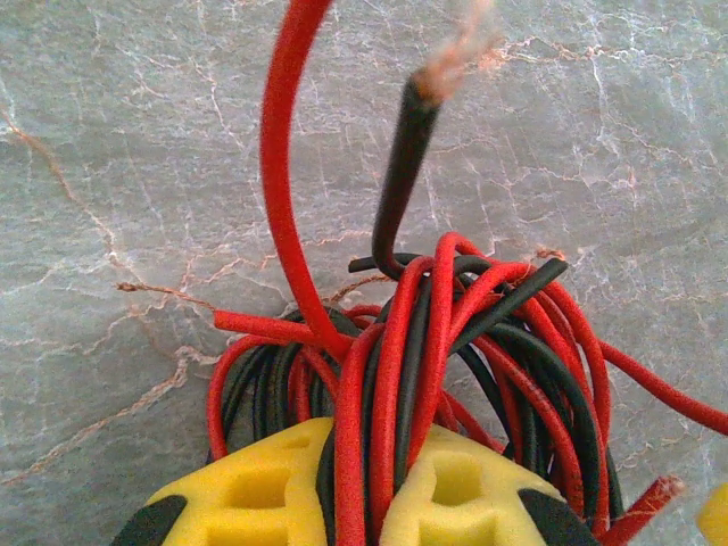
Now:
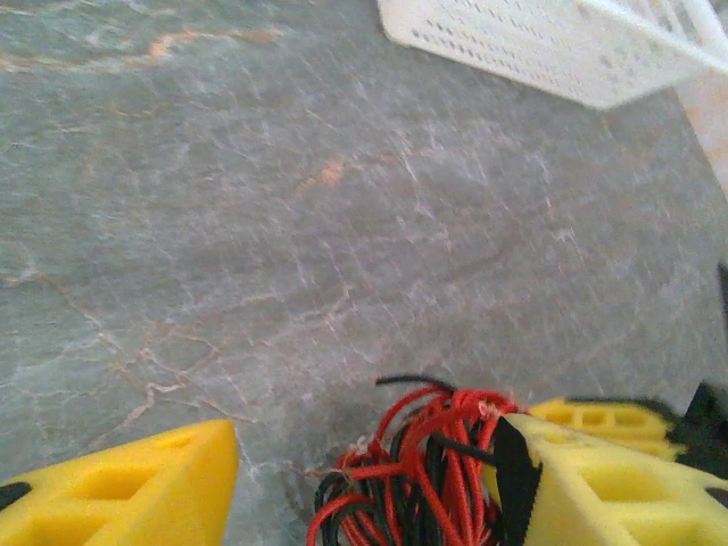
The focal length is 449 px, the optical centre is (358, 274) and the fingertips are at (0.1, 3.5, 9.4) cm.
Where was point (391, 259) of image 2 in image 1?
[558, 208]
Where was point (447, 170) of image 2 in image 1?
[645, 87]
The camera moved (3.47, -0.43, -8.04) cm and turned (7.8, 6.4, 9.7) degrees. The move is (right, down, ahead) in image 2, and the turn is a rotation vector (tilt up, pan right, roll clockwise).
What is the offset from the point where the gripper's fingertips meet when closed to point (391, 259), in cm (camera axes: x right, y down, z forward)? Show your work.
Match in image 1: (558, 208)
Lens distortion: small
Without the rotation = (558, 208) rotated by (-7.8, -6.4, -9.7) degrees = (490, 244)
Disparity in x = 490 - 391 = 99 px
Pixels from centre = 490 - 358 = 132 px
Depth = (focal length * move right - pixels from centre * move ahead) / disparity = (449 * 3.47 - 132 * (-8.04)) / 99 = (1558.03 - (-1061.28)) / 99 = 2619.31 / 99 = 26.5 cm
Right of the camera = (x - centre x) * depth / focal length = (391 - 358) * 26.5 / 449 = 1.9 cm
Down from the camera = (y - centre y) * depth / focal length = (259 - 274) * 26.5 / 449 = -0.9 cm
From the fingertips = (right, down, depth) - fingertips = (1.9, -0.9, 26.5) - (0.1, 3.5, 9.4) = (1.8, -4.4, 17.1) cm
Is that point where the fingertips would close? no
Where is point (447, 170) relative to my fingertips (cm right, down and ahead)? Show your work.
Match in image 1: (645, 87)
Lens distortion: small
Without the rotation = (645, 87) rotated by (-7.8, -6.4, -9.7) degrees = (541, 127)
Disparity in x = 541 - 447 = 94 px
Pixels from centre = 541 - 358 = 183 px
Depth = (focal length * move right - pixels from centre * move ahead) / disparity = (449 * 3.47 - 183 * (-8.04)) / 94 = (1558.03 - (-1471.32)) / 94 = 3029.35 / 94 = 32.2 cm
Right of the camera = (x - centre x) * depth / focal length = (447 - 358) * 32.2 / 449 = 6.4 cm
Down from the camera = (y - centre y) * depth / focal length = (170 - 274) * 32.2 / 449 = -7.5 cm
From the fingertips = (right, down, depth) - fingertips = (6.4, -7.5, 32.2) - (0.1, 3.5, 9.4) = (6.3, -11.0, 22.8) cm
Is that point where the fingertips would close? no
